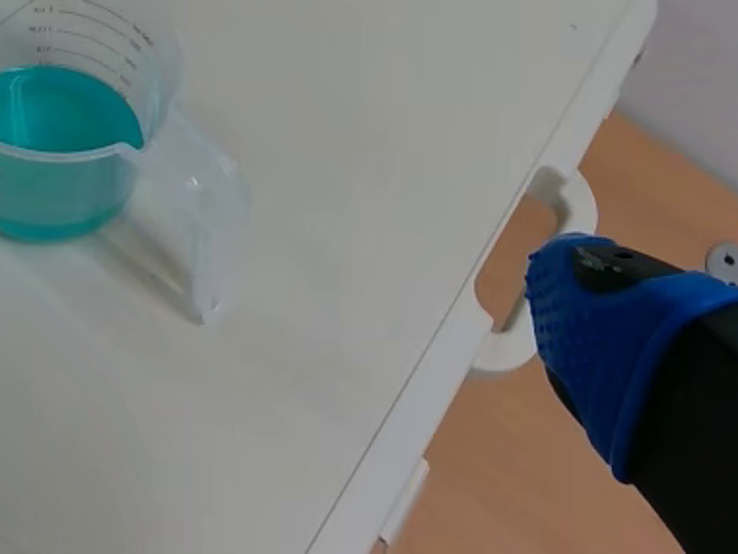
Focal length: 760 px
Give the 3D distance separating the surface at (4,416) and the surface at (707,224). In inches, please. roughly 24.3 inches
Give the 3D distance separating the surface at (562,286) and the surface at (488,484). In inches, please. roughly 17.3 inches
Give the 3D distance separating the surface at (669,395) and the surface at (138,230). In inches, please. roughly 11.0 inches
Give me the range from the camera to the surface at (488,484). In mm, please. The camera is 523 millimeters from the surface at (488,484).
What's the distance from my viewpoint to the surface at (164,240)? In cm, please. The depth is 33.5 centimeters.
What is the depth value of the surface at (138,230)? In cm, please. 33.2 centimeters.
